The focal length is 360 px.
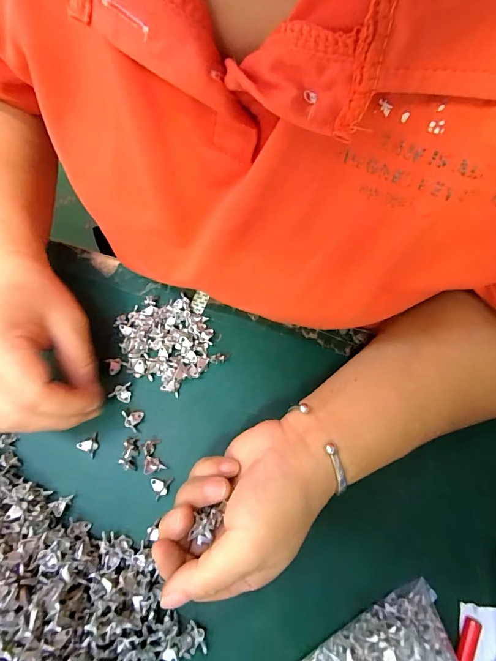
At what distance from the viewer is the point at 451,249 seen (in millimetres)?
158

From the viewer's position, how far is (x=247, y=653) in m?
0.224

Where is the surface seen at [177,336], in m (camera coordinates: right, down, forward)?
(-0.057, 0.005, 0.290)

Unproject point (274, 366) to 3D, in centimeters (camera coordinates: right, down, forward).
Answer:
(2.1, 2.9, 28.4)

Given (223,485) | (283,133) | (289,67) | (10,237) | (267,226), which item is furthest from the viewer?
(10,237)

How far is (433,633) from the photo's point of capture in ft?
0.696

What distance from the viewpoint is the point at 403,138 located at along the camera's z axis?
13.0cm

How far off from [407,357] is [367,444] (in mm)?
60

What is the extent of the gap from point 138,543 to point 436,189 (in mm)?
266

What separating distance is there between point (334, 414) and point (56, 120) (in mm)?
226

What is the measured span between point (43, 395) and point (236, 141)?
171 millimetres

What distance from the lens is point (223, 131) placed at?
170 millimetres

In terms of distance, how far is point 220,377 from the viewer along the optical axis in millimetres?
283

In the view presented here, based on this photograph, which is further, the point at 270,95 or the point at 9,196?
the point at 9,196

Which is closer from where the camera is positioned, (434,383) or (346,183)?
(346,183)

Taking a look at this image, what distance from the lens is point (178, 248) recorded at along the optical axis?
0.758ft

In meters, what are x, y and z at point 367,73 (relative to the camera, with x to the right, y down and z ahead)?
(0.037, -0.079, 0.110)

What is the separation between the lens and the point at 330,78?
119mm

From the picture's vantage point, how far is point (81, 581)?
22.5cm

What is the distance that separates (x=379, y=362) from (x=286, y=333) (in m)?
0.085

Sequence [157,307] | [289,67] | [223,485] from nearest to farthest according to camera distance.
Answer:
[289,67], [223,485], [157,307]

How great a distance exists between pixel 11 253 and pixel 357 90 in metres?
0.229

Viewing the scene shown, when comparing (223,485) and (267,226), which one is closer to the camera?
(267,226)
